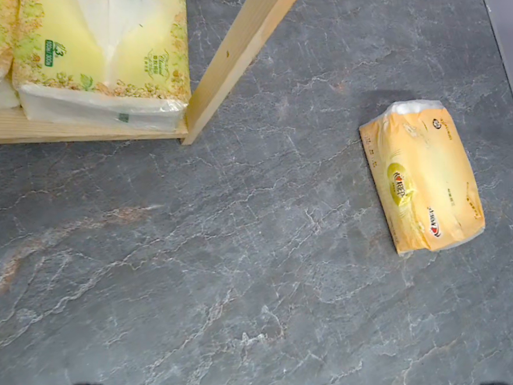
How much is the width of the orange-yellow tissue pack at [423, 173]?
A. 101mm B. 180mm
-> A.
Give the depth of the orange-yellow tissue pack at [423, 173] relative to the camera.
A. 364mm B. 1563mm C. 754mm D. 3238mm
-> A.
